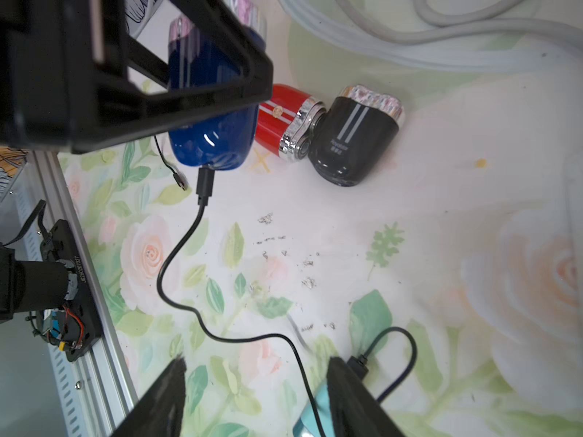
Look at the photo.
how far do I still have to push forward to be even with the teal adapter at pixel [308, 420]
I need it in cm. Answer in a sentence. Answer: Moving straight along its axis, the tool tip reaches the level of the teal adapter at pixel [308, 420] after 5.3 centimetres.
How far apart sideways are the gripper tips and the teal adapter at pixel [308, 420], and in what direction in cm? Answer in a sentence. Answer: With respect to the gripper tips, the lateral displacement of the teal adapter at pixel [308, 420] is 4.2 centimetres to the right.
